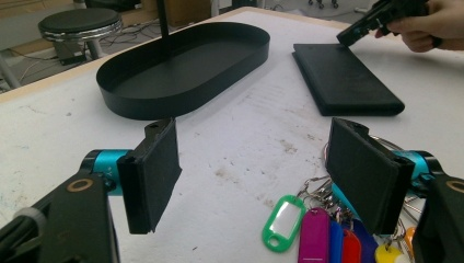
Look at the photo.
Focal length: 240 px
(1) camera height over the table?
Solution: approx. 170 millimetres
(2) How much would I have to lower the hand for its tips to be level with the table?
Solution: approx. 91 millimetres
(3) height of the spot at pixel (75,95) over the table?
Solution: approx. 0 millimetres
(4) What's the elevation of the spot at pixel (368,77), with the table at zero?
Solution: approx. 15 millimetres
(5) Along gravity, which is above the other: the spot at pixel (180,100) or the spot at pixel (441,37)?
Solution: the spot at pixel (441,37)
